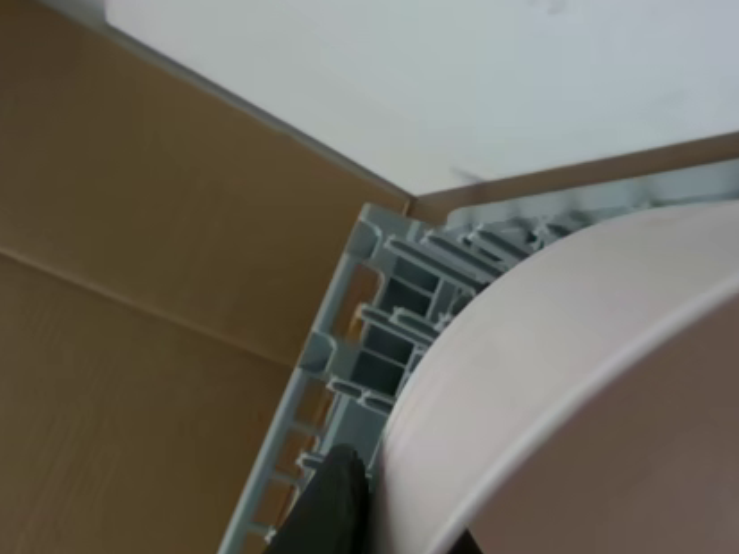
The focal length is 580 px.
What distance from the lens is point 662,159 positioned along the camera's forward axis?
0.350 metres

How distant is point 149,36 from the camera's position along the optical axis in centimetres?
51.3

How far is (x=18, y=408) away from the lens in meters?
0.505

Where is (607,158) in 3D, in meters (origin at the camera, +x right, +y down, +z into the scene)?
(0.161, -0.081, 0.394)

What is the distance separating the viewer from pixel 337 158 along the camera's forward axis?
60.6 cm

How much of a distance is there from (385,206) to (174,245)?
0.223m

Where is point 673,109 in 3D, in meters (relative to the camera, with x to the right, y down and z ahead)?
(0.166, -0.091, 0.316)

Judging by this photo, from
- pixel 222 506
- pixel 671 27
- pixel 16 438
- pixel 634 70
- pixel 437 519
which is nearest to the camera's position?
pixel 437 519

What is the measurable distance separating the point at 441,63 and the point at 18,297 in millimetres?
405

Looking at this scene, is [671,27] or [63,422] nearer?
[671,27]

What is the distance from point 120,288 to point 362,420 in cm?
25.8

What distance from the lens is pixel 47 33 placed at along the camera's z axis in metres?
0.496

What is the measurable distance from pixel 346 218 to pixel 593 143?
0.287 metres

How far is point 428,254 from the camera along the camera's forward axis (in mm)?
430

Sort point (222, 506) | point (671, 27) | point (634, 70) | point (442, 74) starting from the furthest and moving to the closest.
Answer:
point (222, 506) > point (442, 74) > point (634, 70) > point (671, 27)

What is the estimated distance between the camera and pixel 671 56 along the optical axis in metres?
0.278

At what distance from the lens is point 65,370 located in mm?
518

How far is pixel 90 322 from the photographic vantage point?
523 mm

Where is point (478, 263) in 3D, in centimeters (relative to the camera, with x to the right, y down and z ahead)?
(7.2, -0.9, 38.7)

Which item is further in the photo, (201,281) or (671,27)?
(201,281)

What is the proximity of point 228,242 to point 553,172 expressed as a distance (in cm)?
30.8

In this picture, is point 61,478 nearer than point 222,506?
Yes

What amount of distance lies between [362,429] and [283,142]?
0.298 m
